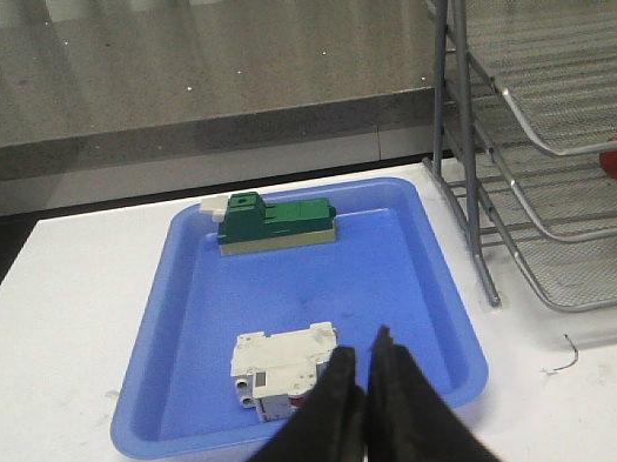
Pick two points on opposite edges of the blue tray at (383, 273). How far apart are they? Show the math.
True size ≈ 25.7 cm
Edge pixels: (136, 339), (452, 283)
Size in pixels = sqrt((452 - 136)^2 + (339 - 283)^2) = 321 px
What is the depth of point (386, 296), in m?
0.51
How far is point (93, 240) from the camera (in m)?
0.64
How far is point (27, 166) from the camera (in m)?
0.66
